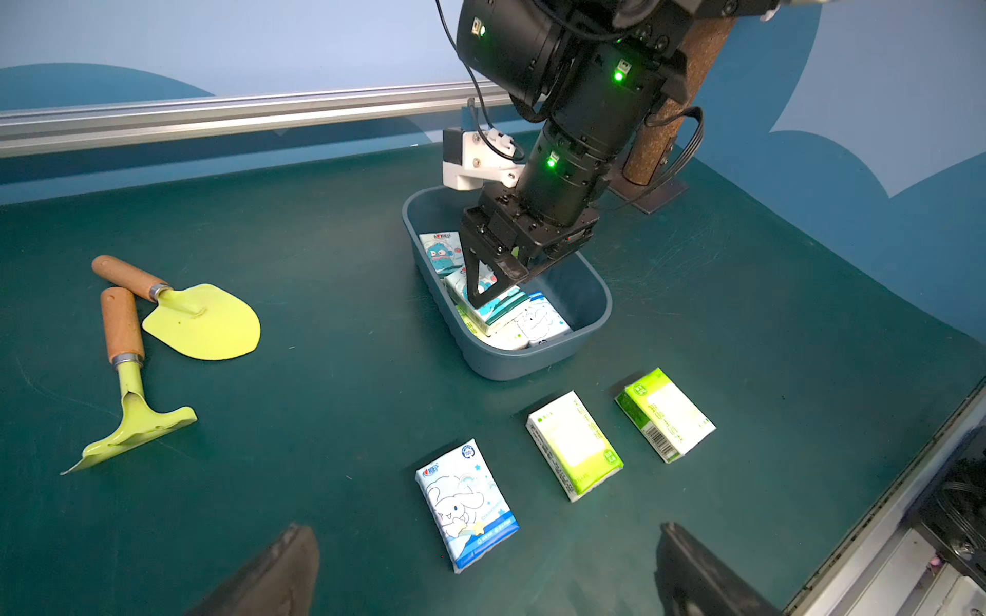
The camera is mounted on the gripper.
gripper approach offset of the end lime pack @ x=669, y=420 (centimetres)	18.2
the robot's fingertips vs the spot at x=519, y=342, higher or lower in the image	lower
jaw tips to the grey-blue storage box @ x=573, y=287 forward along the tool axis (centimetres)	30.6
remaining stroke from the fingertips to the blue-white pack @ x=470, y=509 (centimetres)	10.6
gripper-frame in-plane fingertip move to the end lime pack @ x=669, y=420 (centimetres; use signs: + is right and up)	(16.6, -12.0)
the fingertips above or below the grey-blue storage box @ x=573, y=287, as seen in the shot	below
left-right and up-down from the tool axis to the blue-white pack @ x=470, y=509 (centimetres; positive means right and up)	(-1.1, -13.2)
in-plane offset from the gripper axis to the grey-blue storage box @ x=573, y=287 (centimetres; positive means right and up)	(9.8, -4.7)
